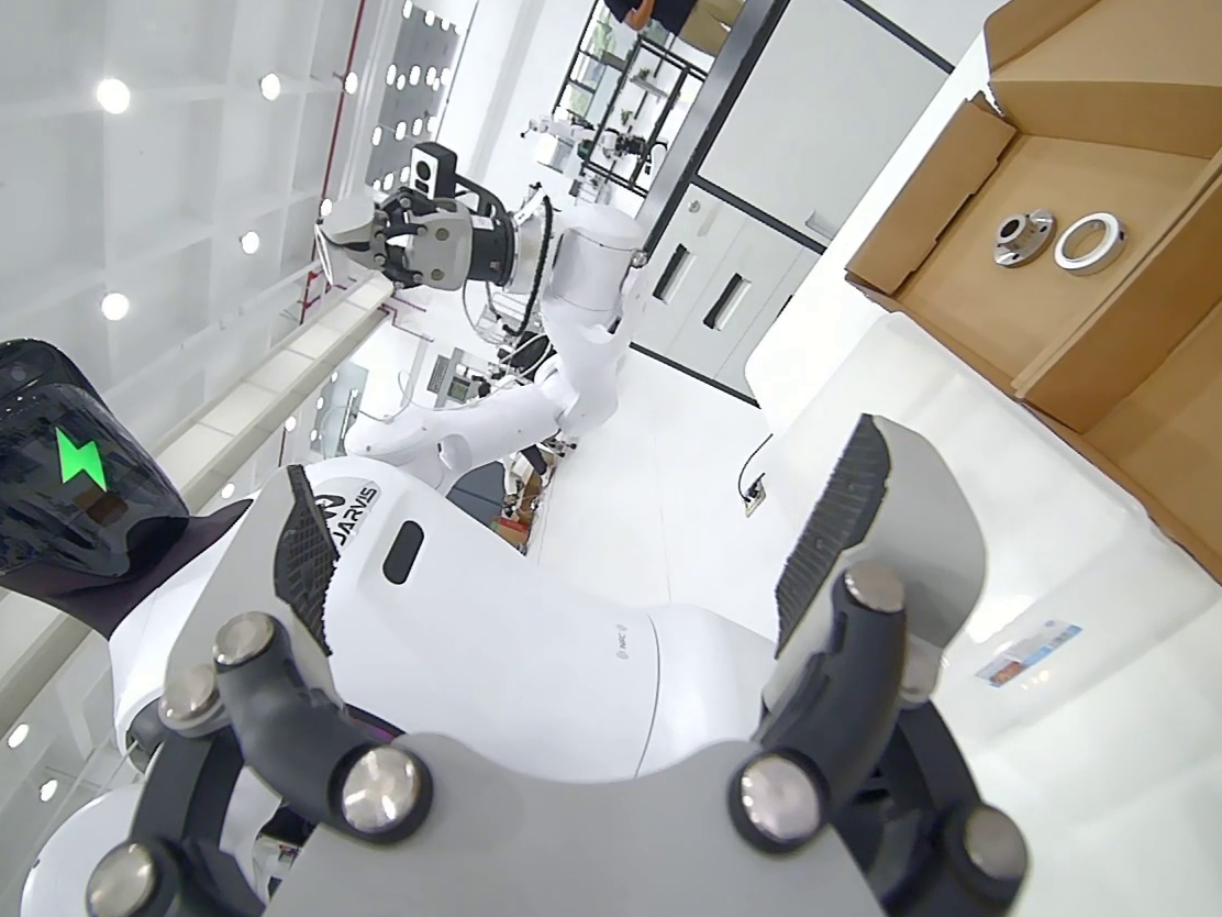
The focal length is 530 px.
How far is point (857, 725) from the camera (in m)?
0.062
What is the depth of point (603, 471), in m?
4.516
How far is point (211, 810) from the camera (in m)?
0.068
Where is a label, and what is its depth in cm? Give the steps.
Position in the image: (1025, 652)
Edge pixels: (985, 680), (1067, 623)
Apparent size = sqrt((1067 - 985)^2 + (680 - 623)^2) = 100 px
True size ≈ 6.7 cm
Distance from the camera = focal length * true size / apparent size = 530 * 6.7 / 100 = 35.5 cm
